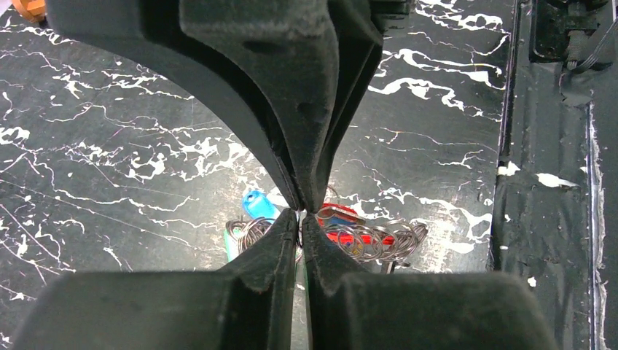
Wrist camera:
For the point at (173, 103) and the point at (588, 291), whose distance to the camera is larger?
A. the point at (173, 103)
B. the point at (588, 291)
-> A.
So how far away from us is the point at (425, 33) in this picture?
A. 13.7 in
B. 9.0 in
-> A.
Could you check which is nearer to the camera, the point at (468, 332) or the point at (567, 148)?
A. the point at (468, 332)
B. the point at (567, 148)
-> A.
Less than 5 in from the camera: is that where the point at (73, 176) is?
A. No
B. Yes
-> A.
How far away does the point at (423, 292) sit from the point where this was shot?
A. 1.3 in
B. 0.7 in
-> A.
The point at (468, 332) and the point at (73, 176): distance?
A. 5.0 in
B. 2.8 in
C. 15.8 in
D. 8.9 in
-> C.
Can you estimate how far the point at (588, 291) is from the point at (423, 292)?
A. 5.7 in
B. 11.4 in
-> B.
